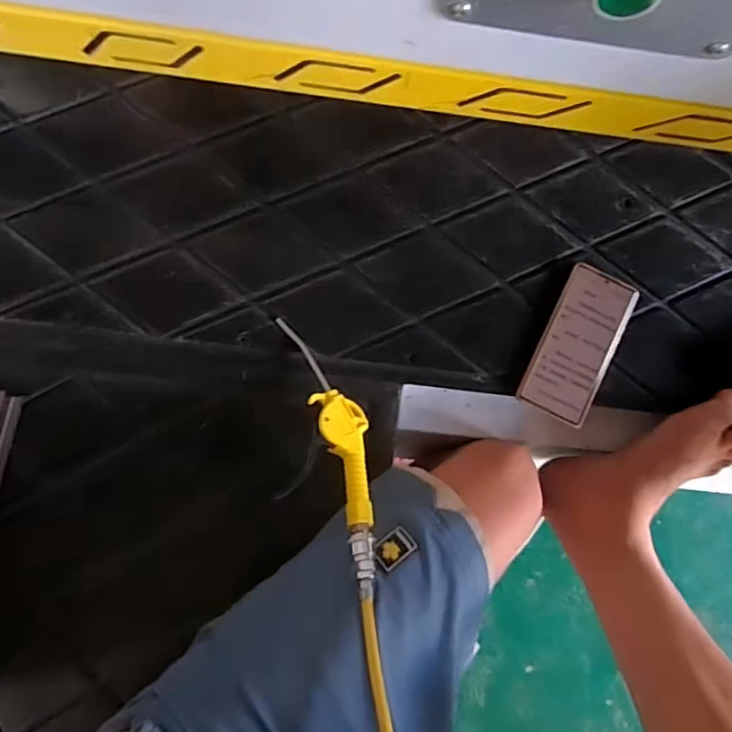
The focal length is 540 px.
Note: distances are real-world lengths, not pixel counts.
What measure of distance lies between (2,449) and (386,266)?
1.363 feet

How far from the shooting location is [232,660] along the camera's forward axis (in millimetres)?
458

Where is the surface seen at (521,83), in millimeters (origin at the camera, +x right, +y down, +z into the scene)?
(95, -172, 306)

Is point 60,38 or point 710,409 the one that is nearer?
point 60,38

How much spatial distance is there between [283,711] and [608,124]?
476 mm

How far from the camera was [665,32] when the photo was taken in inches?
9.12

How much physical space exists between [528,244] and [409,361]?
18.4 cm

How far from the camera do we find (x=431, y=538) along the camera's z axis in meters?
0.490

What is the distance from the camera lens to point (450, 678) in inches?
19.16

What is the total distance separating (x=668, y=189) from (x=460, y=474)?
393mm

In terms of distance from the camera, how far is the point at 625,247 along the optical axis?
57.1 centimetres

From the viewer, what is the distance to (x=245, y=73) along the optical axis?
333 millimetres

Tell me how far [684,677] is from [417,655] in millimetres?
207

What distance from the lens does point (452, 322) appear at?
56.4 centimetres

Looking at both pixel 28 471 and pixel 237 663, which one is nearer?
pixel 237 663

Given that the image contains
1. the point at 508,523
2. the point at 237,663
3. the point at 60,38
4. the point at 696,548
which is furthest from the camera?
the point at 696,548

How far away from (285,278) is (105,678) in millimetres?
413

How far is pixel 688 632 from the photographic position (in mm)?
466

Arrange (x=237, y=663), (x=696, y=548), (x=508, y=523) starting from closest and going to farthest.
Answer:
1. (x=237, y=663)
2. (x=508, y=523)
3. (x=696, y=548)

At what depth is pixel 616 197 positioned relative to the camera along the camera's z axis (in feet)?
1.871

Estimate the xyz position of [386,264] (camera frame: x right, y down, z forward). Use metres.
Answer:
(0.024, -0.112, 0.580)

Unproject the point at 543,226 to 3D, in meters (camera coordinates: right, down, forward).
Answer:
(0.196, -0.155, 0.569)
